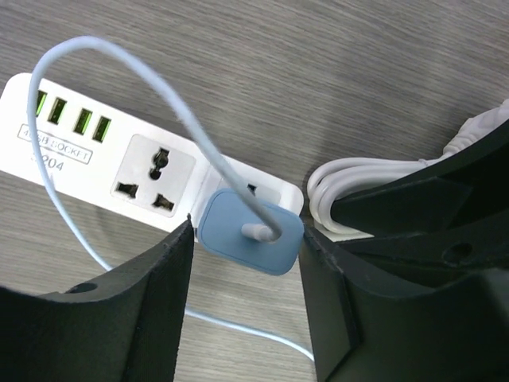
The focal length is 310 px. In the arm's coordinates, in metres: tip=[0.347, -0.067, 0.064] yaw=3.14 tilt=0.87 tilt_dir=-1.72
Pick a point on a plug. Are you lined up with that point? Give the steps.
Plug: at (227, 214)
Going straight down, the gripper lands at: (248, 230)
Gap right in the picture ≈ -0.012 m
Gap up in the picture ≈ 0.010 m
Picture right, in the arm's axes = (cos(yaw), sin(yaw)) = (cos(3.14), sin(3.14)) = (-1.000, 0.002)
Picture up, in the arm's axes = (-sin(yaw), cos(yaw)) = (-0.002, -1.000)
Move = gap right × picture right + gap up × picture up = -0.012 × (-1.000, 0.002) + 0.010 × (-0.002, -1.000) = (0.012, -0.010) m
Target = tip + move = (0.347, -0.067) + (0.012, -0.010) = (0.359, -0.077) m
Distance to move = √(0.012² + (-0.010)²) = 0.016 m
Lined up (within 0.02 m)? 0.016 < 0.02, so yes
